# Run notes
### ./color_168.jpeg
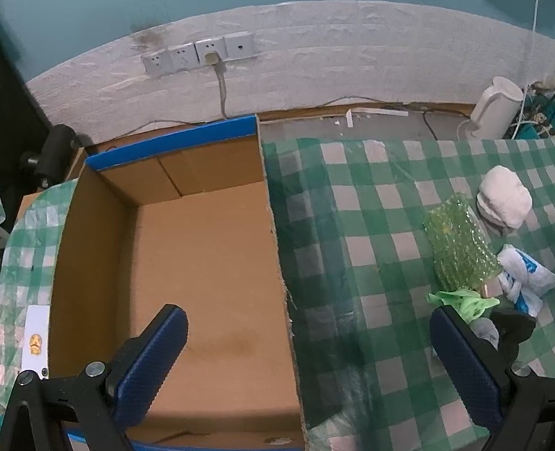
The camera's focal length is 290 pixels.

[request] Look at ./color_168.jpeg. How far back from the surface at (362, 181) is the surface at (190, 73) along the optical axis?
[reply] 0.417 m.
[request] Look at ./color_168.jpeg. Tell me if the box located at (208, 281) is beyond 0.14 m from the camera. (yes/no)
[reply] Yes.
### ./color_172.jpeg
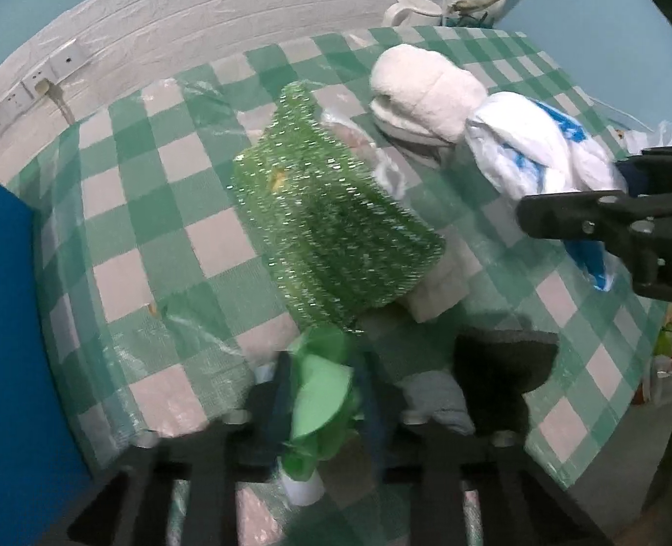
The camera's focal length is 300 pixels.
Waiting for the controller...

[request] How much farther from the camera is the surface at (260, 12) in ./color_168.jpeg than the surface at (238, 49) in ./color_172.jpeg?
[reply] 0.432 m.
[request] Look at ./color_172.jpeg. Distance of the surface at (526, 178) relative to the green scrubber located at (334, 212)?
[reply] 0.085 m.
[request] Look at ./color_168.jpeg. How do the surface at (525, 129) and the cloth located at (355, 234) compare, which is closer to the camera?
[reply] The cloth located at (355, 234).
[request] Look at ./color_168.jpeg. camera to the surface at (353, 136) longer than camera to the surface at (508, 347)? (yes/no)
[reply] Yes.
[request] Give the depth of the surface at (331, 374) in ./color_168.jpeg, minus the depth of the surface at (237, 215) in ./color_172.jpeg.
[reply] 0.093 m.
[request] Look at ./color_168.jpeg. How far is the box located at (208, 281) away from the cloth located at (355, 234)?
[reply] 0.175 m.
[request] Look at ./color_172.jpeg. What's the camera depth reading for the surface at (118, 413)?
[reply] 0.110 m.
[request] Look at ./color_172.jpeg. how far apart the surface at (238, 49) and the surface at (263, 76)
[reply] 0.040 m.
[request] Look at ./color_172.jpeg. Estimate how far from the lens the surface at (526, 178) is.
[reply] 0.104 m.
